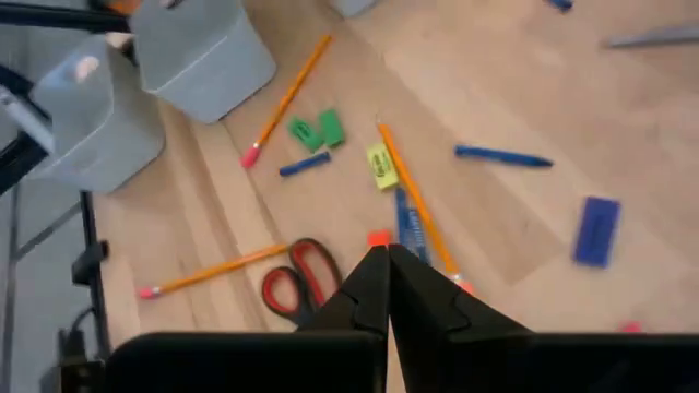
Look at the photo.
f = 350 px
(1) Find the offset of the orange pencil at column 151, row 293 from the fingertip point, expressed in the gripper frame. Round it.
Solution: In the tool frame, the orange pencil at column 151, row 293 is offset from the fingertips by 9 inches left, 7 inches down and 9 inches forward.
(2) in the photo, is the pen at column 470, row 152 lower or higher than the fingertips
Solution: In the photo, the pen at column 470, row 152 appears higher than the fingertips.
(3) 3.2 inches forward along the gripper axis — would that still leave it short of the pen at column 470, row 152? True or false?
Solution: True
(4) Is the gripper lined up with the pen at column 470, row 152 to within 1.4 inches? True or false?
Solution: False
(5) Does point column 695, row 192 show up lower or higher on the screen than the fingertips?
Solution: In the image, point column 695, row 192 appears higher than the fingertips.
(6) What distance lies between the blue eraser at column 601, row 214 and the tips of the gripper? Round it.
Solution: The separation between the fingertips and the blue eraser at column 601, row 214 measures 8 inches.
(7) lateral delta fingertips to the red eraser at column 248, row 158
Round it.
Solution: I need to move sideways to line up with the red eraser at column 248, row 158, and the move is 5 inches left.
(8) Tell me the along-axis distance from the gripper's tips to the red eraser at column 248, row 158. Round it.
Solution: The forward offset of the red eraser at column 248, row 158 from the gripper's fingertips along the gripper's pointing direction is 11 inches.
